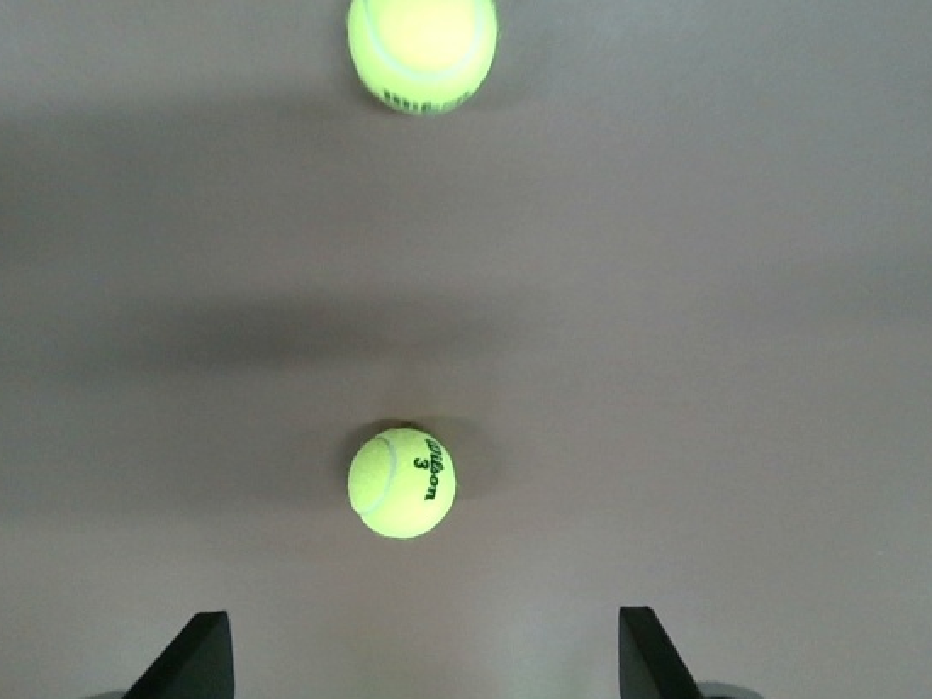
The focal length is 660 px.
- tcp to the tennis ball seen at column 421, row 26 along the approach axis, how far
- Approximately 13.8 cm
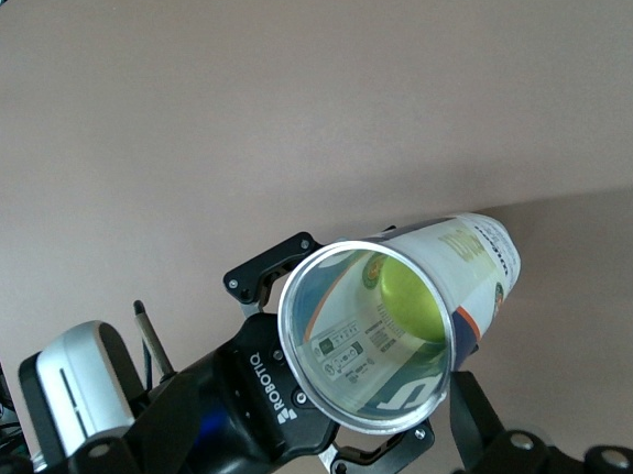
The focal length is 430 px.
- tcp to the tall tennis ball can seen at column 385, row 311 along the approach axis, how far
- Approximately 8.4 cm
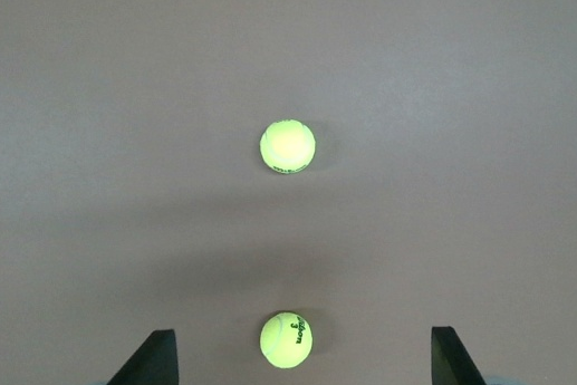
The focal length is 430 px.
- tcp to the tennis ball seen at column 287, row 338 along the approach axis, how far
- Approximately 35.5 cm
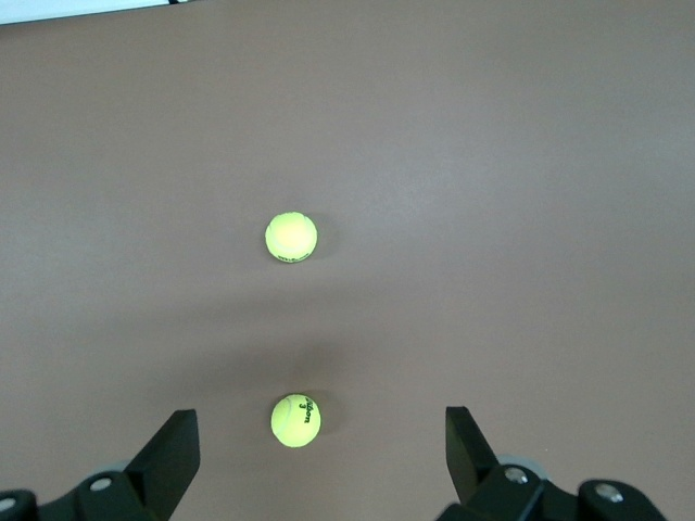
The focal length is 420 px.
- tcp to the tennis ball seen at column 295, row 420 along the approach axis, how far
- Approximately 36.7 cm
